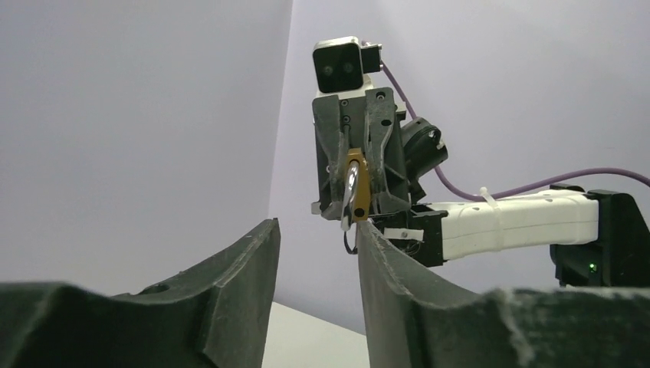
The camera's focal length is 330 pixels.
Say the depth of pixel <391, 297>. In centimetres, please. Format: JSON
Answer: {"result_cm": 6.6}
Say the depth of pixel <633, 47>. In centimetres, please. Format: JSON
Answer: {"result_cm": 66.2}
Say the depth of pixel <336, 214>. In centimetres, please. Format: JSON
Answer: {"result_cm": 24.7}
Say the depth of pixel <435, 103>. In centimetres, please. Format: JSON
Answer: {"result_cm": 82.0}
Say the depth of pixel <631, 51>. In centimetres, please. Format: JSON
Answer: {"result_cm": 66.4}
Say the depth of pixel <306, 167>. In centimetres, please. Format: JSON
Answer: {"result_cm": 96.0}
